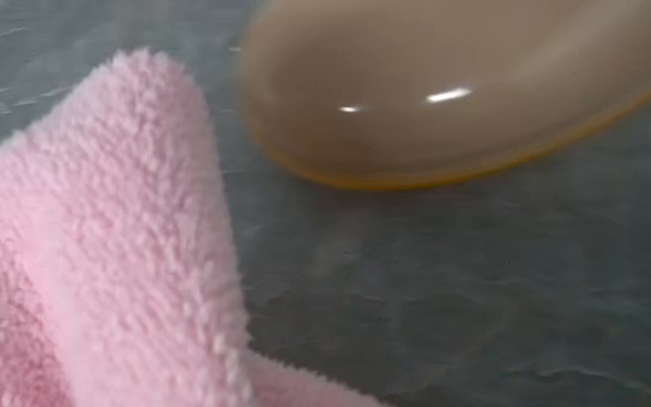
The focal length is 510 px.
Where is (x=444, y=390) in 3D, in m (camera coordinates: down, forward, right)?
(0.052, 0.160, 0.033)

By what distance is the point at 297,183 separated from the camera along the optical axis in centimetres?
18.9

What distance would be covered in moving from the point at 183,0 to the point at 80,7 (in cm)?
6.3

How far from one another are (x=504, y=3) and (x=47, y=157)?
11.2 centimetres

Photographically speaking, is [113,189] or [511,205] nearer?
[113,189]

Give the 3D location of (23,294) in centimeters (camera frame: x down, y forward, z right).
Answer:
(1.3, 7.0, -4.7)

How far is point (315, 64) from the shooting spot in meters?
0.154

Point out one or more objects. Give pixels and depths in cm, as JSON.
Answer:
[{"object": "pink cloth", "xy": [96, 354], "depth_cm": 6.4}]

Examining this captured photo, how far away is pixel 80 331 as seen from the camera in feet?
0.215

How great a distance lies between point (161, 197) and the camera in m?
0.069

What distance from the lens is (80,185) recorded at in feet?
0.227

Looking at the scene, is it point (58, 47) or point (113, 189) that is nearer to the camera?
point (113, 189)

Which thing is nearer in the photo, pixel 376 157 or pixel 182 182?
pixel 182 182

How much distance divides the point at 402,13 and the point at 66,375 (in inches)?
4.63

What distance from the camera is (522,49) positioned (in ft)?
0.467

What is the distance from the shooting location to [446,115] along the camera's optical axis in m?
0.149

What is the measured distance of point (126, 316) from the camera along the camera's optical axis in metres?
0.064

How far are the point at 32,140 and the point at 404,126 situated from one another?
0.330ft
